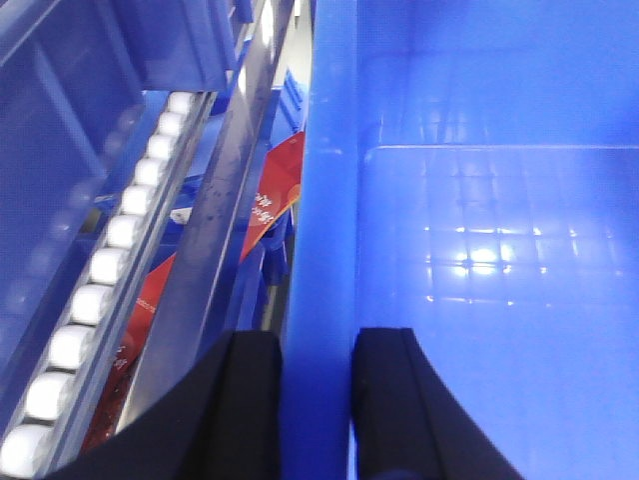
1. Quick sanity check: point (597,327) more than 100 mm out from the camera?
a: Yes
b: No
a
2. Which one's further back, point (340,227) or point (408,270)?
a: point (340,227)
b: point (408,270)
b
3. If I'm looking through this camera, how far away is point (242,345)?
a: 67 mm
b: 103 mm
b
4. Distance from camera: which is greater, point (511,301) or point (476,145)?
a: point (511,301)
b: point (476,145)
b
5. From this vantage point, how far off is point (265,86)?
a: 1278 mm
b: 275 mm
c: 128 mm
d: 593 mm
d
